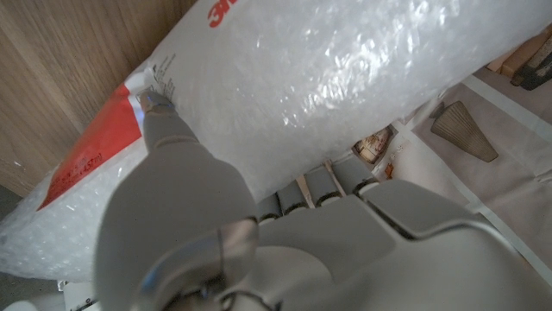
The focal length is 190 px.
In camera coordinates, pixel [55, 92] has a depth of 19.2 centimeters.
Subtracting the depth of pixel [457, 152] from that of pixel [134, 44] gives -22.9 centimeters.
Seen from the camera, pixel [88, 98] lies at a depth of 20.8 centimeters.
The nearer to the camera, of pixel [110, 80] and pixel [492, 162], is pixel [110, 80].
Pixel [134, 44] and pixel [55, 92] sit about 9.3 centimeters from each other.
